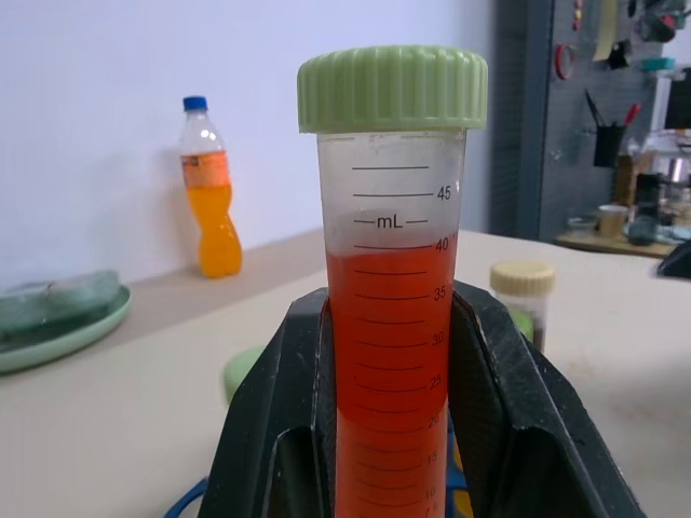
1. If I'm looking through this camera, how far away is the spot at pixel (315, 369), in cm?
7 cm from the camera.
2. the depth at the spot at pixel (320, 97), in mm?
Around 71 mm.
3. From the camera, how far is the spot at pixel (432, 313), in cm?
8 cm from the camera.
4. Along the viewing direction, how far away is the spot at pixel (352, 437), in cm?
About 9 cm.
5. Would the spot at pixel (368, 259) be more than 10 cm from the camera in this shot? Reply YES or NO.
NO.
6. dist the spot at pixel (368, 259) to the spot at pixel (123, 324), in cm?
Estimated: 49 cm.
